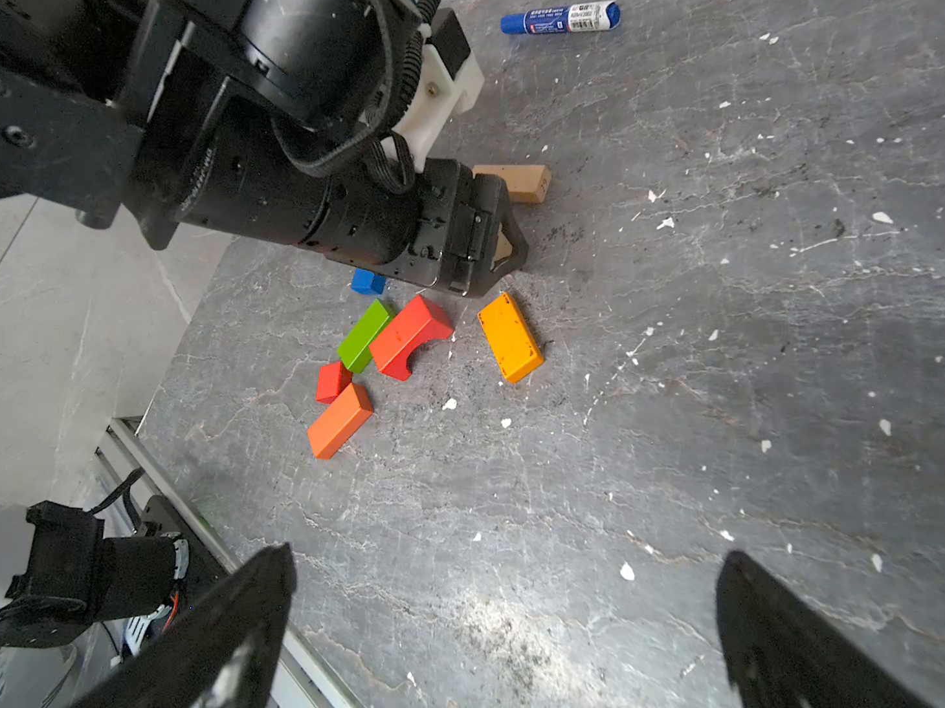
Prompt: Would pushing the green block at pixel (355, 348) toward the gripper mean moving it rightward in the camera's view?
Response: yes

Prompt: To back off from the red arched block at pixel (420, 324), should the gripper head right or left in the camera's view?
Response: right

